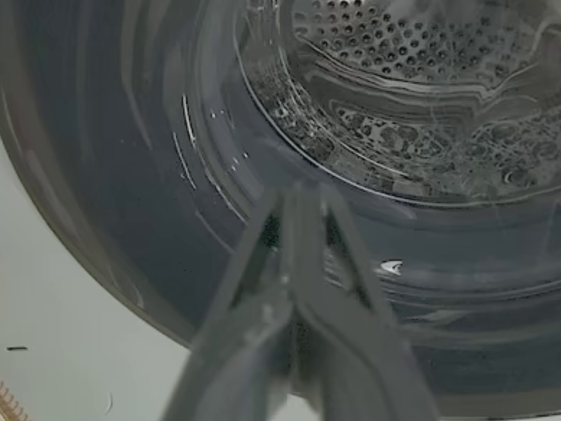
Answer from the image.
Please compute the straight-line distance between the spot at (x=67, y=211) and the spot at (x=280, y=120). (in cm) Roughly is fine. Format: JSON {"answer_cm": 15}
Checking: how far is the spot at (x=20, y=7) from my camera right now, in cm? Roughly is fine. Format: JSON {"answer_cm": 37}
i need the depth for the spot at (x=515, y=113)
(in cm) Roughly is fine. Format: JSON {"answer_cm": 44}
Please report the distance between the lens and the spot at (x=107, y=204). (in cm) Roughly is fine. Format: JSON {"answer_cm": 44}
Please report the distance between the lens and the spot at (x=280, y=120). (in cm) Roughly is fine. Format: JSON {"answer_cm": 45}
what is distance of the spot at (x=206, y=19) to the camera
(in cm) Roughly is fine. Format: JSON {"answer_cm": 39}
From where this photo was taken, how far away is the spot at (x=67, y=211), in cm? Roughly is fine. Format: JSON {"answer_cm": 45}
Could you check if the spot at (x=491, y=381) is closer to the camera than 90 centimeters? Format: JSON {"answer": true}
